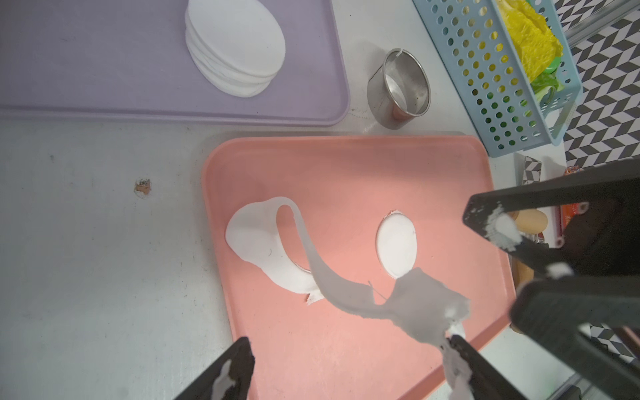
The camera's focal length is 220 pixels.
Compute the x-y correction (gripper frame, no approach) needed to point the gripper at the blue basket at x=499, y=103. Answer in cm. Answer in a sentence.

The in-plane displacement from the gripper axis to the blue basket at x=499, y=103 amounts to 24.4 cm to the right and 7.0 cm up.

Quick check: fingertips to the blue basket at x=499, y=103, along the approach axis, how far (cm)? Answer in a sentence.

Moving straight along its axis, the tool tip reaches the level of the blue basket at x=499, y=103 after 29.8 cm.

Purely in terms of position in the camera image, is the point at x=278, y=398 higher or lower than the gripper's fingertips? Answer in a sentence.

The point at x=278, y=398 is lower in the camera image.

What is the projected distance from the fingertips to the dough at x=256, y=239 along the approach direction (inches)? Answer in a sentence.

The approach-axis offset between the TCP and the dough at x=256, y=239 is 3.9 in.

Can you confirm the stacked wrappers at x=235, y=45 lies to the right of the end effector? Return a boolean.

false

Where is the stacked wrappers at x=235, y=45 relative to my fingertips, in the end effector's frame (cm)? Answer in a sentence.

In the end effector's frame, the offset from the fingertips to the stacked wrappers at x=235, y=45 is 7.5 cm to the left, 11.6 cm up and 14.5 cm forward.

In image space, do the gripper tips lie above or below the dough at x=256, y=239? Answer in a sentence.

The gripper tips appear below the dough at x=256, y=239 in the photo.

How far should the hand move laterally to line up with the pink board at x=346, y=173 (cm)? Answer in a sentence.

Lining my fingers up with the pink board at x=346, y=173 takes a sideways move of 1.5 cm to the right.

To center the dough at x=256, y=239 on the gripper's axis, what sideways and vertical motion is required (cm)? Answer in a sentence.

Aligning the claw with the dough at x=256, y=239 in the gripper frame takes 6.6 cm to the left and 2.2 cm down.

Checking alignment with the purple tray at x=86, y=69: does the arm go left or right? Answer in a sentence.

To reach the purple tray at x=86, y=69, the hand has to go left.

